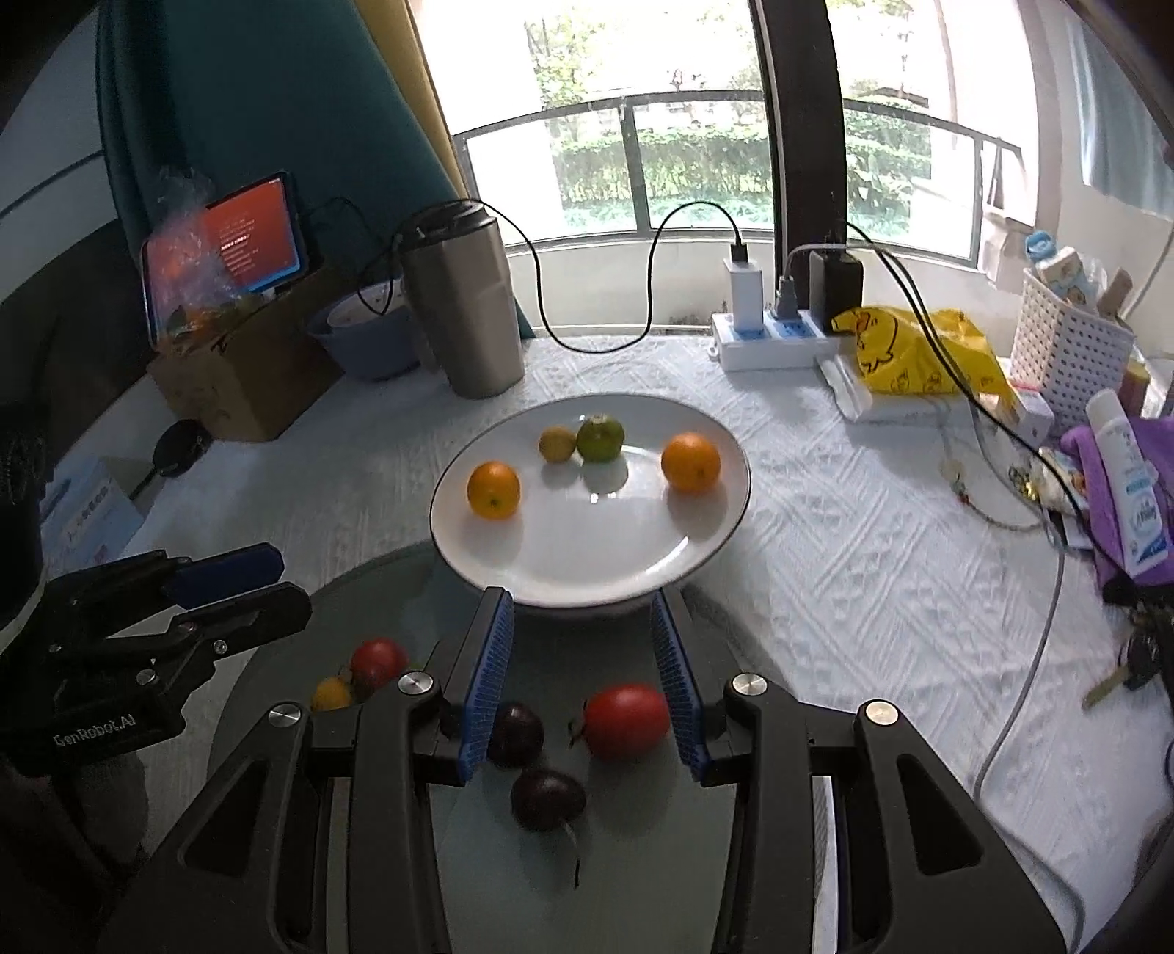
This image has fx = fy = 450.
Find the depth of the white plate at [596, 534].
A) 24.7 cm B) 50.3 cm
A
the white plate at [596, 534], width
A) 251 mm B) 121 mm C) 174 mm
C
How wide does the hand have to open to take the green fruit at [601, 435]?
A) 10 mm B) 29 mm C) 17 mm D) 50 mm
B
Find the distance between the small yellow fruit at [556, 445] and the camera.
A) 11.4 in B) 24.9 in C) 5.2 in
A
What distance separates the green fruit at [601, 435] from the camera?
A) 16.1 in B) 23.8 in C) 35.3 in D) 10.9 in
D
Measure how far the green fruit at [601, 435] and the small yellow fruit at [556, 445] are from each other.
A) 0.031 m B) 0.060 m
A
